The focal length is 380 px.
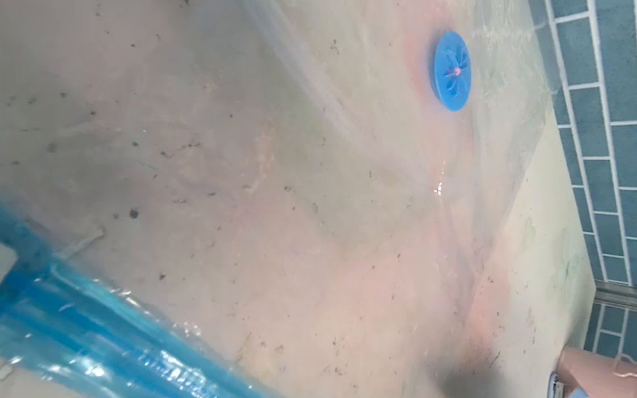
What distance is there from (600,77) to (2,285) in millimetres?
548

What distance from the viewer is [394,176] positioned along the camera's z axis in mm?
249

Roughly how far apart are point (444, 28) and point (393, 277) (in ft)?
0.576

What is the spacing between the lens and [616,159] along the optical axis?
0.497 metres

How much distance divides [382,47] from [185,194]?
14.5 cm

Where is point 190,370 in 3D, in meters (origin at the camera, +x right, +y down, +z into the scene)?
(-0.052, 0.067, 0.168)

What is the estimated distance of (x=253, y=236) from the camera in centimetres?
18.3

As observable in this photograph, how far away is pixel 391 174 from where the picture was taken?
0.247 metres

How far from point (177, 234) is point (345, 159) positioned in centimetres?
9.8

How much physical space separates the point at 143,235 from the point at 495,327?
0.356 m

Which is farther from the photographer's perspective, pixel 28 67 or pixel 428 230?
pixel 428 230

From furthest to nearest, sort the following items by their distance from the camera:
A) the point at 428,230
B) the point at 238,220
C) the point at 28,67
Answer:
the point at 428,230, the point at 238,220, the point at 28,67

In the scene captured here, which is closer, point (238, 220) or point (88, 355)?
point (88, 355)

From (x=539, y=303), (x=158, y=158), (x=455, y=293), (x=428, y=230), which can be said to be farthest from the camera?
(x=539, y=303)

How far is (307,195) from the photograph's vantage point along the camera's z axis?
0.202 meters

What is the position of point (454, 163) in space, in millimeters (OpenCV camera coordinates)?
(111, -26, 301)

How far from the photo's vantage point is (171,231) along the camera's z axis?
0.520ft

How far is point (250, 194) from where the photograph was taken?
18.0cm

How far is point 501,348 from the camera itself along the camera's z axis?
0.397 m

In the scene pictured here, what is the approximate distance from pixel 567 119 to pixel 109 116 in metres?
0.543

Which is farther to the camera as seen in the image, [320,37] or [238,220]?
[320,37]

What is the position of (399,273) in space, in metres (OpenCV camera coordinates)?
(0.057, 0.048, 0.261)

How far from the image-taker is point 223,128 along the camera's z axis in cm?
16.9
